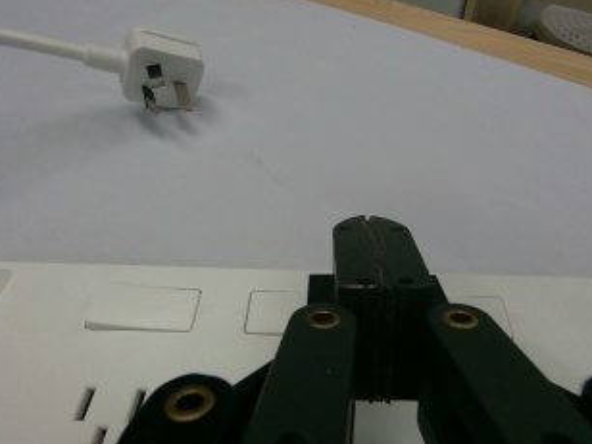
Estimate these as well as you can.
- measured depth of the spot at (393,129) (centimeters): 21.5
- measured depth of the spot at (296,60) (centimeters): 26.9
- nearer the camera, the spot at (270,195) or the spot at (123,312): spot at (123,312)
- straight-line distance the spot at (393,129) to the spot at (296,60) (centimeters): 9.2
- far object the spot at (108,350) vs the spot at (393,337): spot at (108,350)
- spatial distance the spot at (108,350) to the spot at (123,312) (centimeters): 1.1
